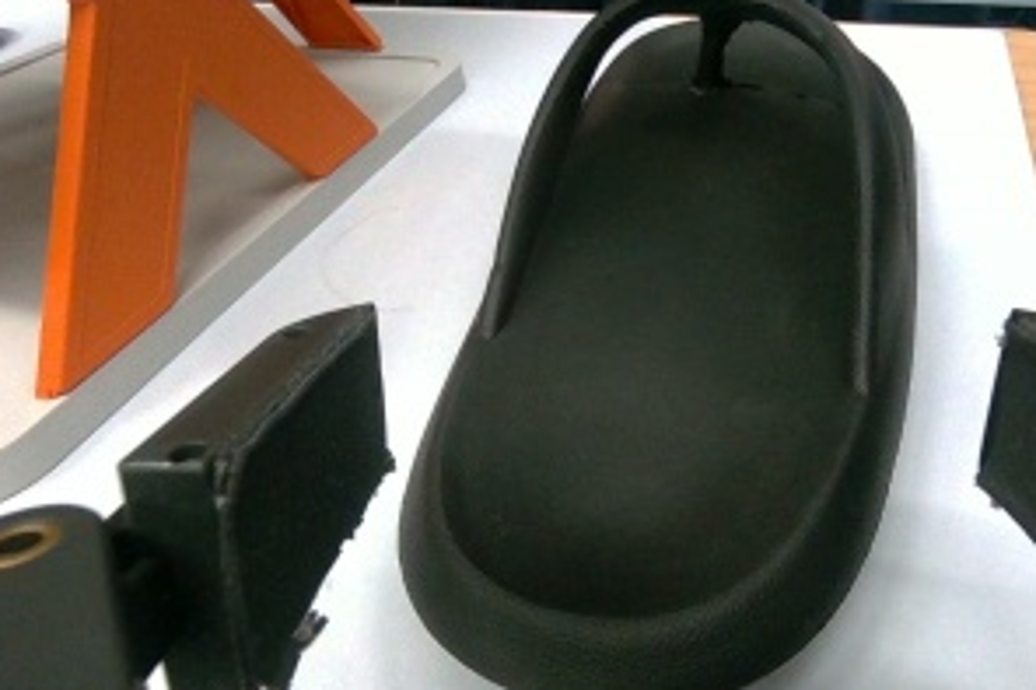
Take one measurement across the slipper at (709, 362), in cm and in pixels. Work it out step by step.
Actual size ≈ 9.3 cm
Edges: (490, 287), (897, 427)
Apparent size = √((897 − 490)² + (427 − 287)²) = 430 px
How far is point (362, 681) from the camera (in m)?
0.134
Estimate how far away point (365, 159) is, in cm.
27.8
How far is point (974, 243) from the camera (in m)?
0.228
